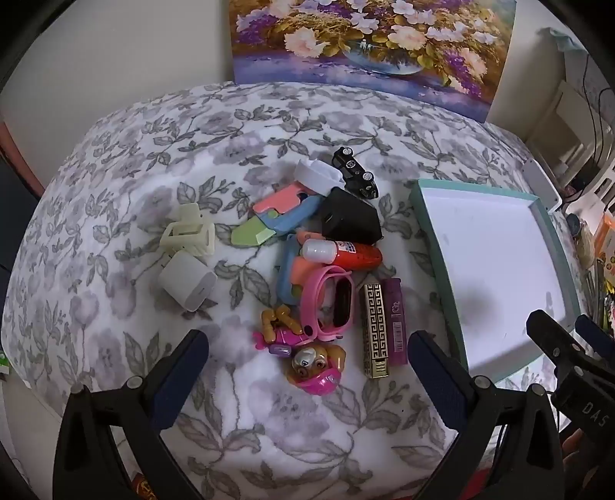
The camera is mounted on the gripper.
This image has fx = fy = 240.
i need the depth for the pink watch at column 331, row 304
21.0 centimetres

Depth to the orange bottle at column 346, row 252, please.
19.4 centimetres

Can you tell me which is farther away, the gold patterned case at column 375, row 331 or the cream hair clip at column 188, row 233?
the cream hair clip

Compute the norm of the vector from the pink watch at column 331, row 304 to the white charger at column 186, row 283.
13.0 centimetres

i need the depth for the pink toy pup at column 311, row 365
16.1 centimetres

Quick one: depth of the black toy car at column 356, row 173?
23.9 centimetres

